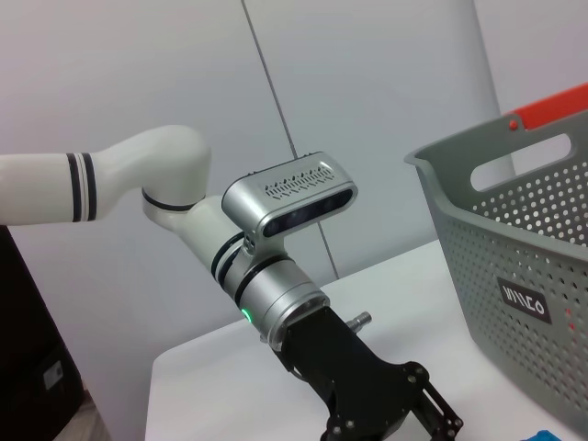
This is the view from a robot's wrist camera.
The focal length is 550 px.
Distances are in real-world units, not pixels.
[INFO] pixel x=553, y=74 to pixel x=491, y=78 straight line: 98 mm
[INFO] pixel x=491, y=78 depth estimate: 793 mm
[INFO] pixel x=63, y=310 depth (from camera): 743 mm
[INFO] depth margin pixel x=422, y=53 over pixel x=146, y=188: 268 mm
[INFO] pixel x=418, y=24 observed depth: 753 mm
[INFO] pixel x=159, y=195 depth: 498 mm
